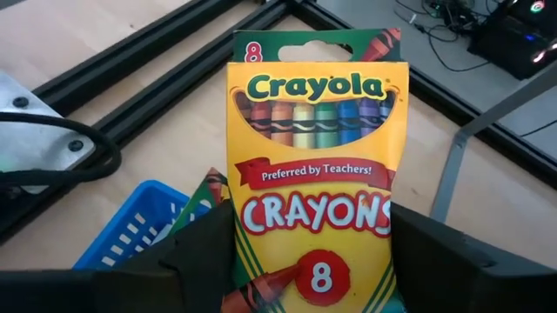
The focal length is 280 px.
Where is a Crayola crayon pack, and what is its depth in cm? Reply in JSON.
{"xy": [318, 112], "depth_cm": 9.4}
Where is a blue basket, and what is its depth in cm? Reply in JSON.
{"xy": [151, 209], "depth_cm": 18.6}
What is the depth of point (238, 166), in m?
0.095
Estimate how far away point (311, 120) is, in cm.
9.3
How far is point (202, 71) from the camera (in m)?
0.276
